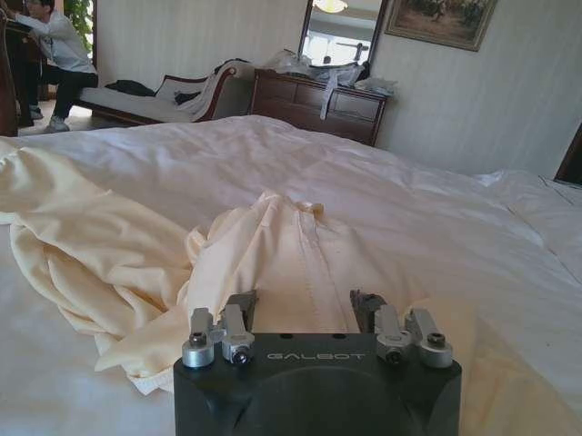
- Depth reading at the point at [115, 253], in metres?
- Approx. 0.34 meters
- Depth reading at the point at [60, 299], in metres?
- Approx. 0.29 meters
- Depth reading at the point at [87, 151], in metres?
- Approx. 0.67 meters
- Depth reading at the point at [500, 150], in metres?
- Approx. 3.18 meters
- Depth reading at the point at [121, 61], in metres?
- Approx. 4.00 meters
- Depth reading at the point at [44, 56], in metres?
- Approx. 3.28 meters
